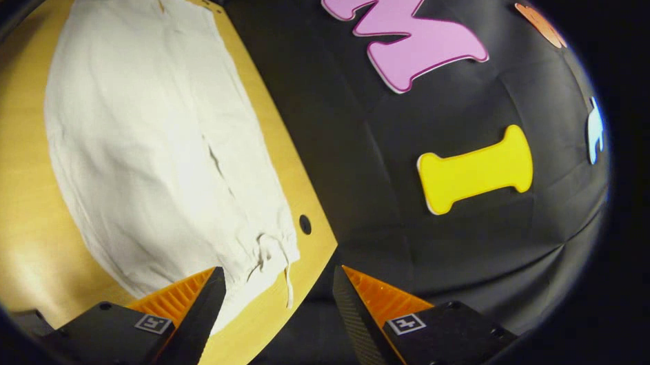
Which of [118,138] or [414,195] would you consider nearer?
[118,138]

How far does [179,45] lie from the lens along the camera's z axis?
29.6 cm

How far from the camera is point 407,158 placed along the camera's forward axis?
1.538 ft

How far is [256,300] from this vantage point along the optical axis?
300 mm

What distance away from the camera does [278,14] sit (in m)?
0.446

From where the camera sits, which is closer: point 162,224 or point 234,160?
point 162,224

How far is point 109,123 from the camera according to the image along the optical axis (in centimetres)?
15.7

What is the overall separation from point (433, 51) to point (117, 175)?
610mm

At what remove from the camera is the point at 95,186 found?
0.133 meters

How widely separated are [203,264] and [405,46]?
0.597 metres

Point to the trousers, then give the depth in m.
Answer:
(147, 126), 0.214 m

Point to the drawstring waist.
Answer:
[266, 255]

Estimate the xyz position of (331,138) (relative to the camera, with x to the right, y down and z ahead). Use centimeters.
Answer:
(2.0, -12.3, 54.1)

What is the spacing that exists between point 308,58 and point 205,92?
11.12 inches

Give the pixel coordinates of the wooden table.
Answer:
(3, 182)

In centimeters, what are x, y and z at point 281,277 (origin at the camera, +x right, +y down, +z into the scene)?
(-7.5, 20.9, 38.3)

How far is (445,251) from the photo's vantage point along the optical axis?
490mm

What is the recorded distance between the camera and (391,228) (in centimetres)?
54.3

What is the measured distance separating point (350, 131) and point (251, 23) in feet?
1.673

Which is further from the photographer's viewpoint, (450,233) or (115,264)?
(450,233)
